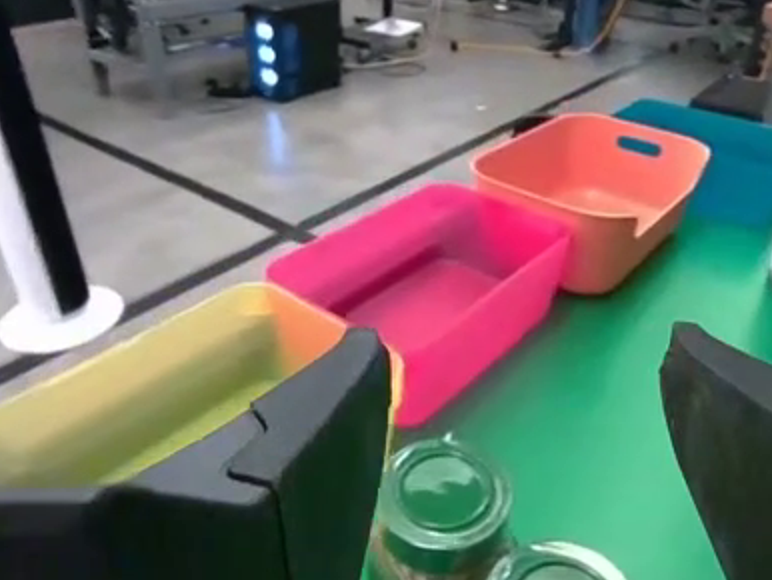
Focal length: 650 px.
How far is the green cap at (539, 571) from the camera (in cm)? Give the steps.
Real span ≈ 3.7 cm
Edges: (493, 571), (617, 571)
Span in the image = 617 − 493 = 124 px
Distance = focal length × real span ÷ span in the image = 650 × 3.7 ÷ 124 = 19.4 cm
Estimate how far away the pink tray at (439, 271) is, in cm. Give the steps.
Real span ≈ 14.0 cm
Edges: (379, 211), (505, 353)
Span in the image = √((505 − 379)² + (353 − 211)²) = 190 px
Distance = focal length × real span ÷ span in the image = 650 × 14.0 ÷ 190 = 47.9 cm
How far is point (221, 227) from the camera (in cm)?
234.8
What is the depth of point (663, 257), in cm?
56.6
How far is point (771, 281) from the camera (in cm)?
53.6
